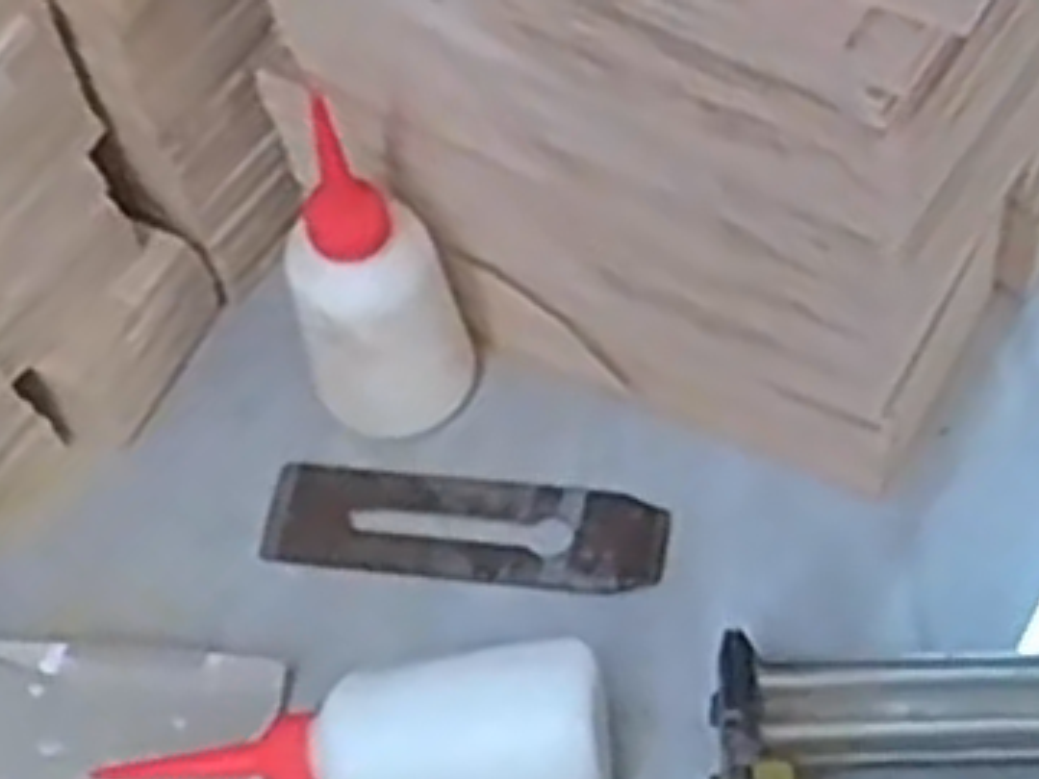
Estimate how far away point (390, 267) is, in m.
0.658
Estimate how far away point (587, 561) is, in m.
0.726
